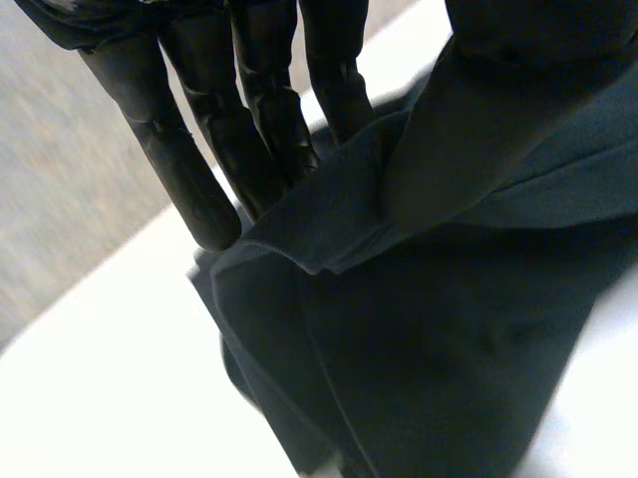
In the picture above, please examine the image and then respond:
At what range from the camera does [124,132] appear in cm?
58.2

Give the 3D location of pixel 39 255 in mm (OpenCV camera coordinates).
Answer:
(-412, 19, 570)

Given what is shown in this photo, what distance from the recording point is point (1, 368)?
1.723 feet

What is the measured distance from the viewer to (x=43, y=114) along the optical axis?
1.735ft

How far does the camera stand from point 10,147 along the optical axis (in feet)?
1.710

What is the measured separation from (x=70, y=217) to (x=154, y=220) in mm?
116

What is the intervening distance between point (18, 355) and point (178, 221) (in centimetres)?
28.2

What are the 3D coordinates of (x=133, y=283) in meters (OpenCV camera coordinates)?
(-0.251, 0.055, 0.524)

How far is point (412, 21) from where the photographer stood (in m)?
0.695

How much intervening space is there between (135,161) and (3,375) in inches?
13.37

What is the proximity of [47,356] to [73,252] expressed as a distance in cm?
16.3

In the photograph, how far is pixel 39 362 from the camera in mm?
492

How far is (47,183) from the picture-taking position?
552mm

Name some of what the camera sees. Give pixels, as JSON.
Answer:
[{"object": "shorts", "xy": [419, 340]}]

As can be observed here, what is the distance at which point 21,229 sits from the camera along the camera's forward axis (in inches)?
21.69
